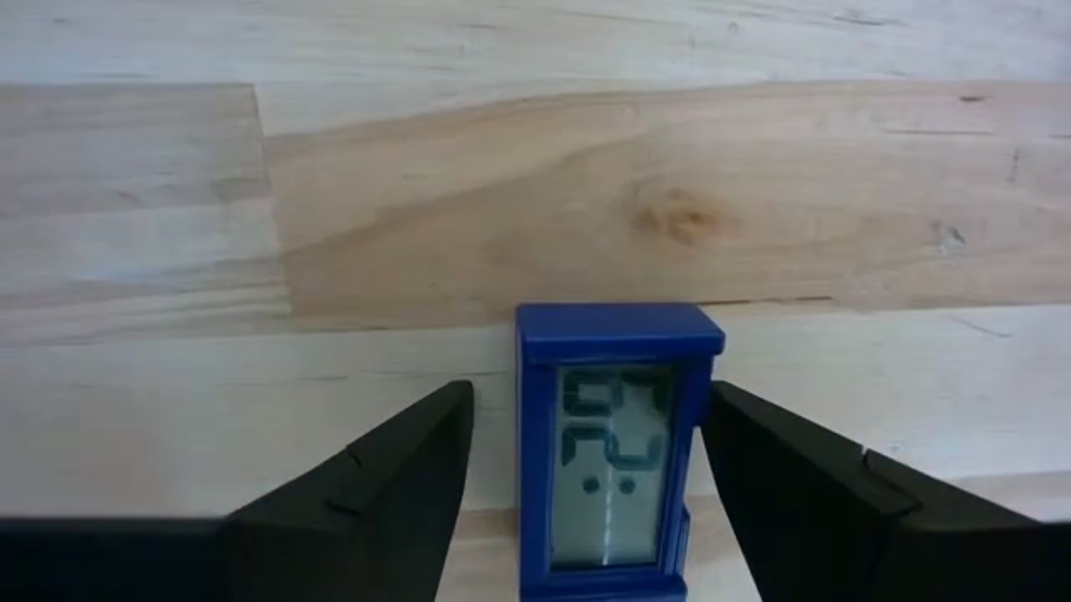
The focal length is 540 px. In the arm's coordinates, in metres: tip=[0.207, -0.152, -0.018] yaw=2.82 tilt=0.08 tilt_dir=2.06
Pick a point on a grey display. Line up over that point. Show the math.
Grey display: at (616, 455)
Spot straight below the gripper: (590, 400)
Offset right in the image: about 0.003 m
Offset up in the image: about -0.003 m
Image right, in the arm's axes = (cos(yaw), sin(yaw)) = (cos(2.82), sin(2.82)) = (-0.949, 0.316)
Image up, in the arm's axes = (-sin(yaw), cos(yaw)) = (-0.316, -0.949)
Move = offset right * image right + offset up * image up = 0.003 * (-0.949, 0.316) + (-0.003) * (-0.316, -0.949) = (-0.002, 0.004) m
Target = tip + move = (0.207, -0.152) + (-0.002, 0.004) = (0.205, -0.148) m
Length of the move = sqrt((-0.002)^2 + 0.004^2) = 0.004 m
Lined up to begin with (within 0.02 m)? 0.004 < 0.02, so yes
